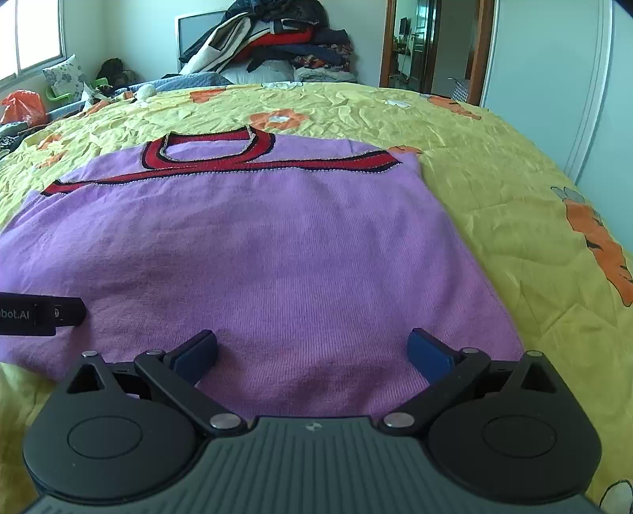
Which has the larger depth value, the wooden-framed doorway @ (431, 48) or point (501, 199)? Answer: the wooden-framed doorway @ (431, 48)
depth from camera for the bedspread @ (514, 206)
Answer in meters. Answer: approx. 0.252 m
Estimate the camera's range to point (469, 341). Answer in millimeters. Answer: approx. 136 mm
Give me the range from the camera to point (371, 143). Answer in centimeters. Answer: approx. 34.6 cm
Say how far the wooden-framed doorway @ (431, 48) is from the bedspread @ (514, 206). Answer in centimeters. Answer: approx. 399.5 cm
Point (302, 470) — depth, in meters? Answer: approx. 0.043 m
